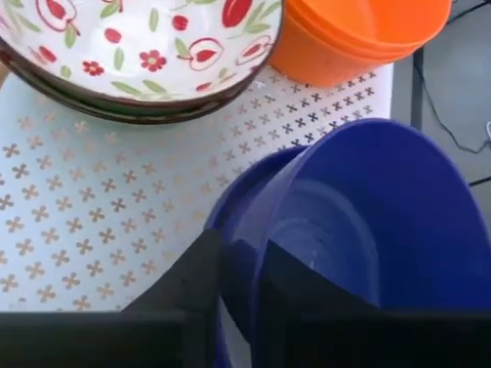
Question for the scene: gripper goes 52 millimeters ahead in its facing direction — is the patterned bowl near column 111, row 56 still beyond it?
Yes.
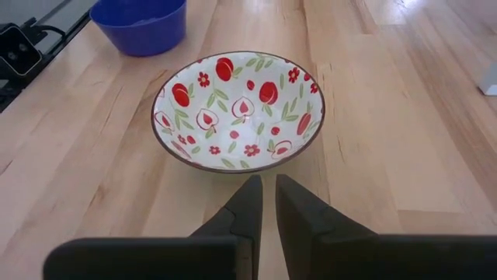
Question for the scene: gripper goes 90 millimeters ahead in its facing direction — is the patterned bowl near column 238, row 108 still beyond it?
Yes.
